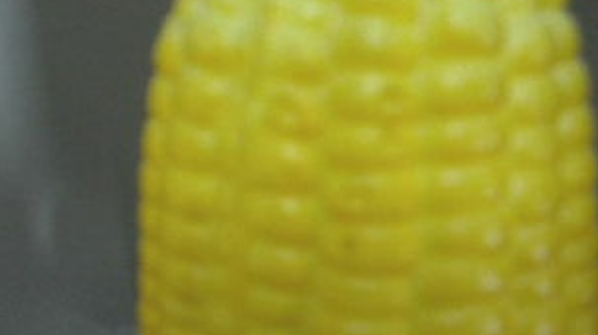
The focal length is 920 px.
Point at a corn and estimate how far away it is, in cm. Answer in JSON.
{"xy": [373, 290], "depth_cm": 9.8}
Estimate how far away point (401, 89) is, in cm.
9.7
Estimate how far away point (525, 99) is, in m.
0.100
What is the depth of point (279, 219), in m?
0.100
